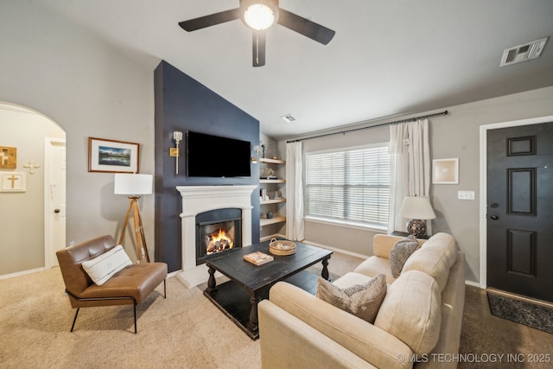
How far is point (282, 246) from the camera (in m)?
2.54
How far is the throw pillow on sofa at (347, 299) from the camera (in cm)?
111.9
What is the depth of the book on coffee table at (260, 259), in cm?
233.6
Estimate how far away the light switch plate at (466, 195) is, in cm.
275.8
